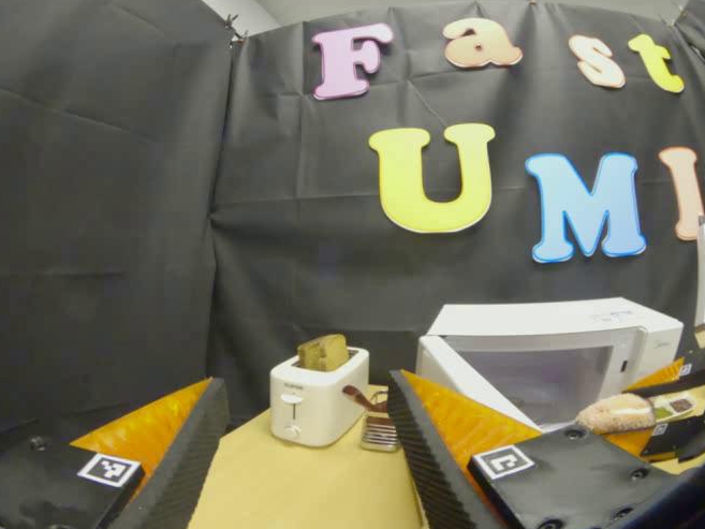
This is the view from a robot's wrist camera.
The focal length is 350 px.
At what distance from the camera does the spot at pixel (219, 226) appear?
98.4 cm
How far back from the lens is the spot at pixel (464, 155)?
86.6 cm
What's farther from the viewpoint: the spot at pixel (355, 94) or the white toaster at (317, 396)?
The spot at pixel (355, 94)
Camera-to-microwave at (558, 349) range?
42.7 cm
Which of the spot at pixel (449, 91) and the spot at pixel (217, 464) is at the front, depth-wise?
The spot at pixel (217, 464)
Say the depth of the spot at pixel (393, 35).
97.6 cm
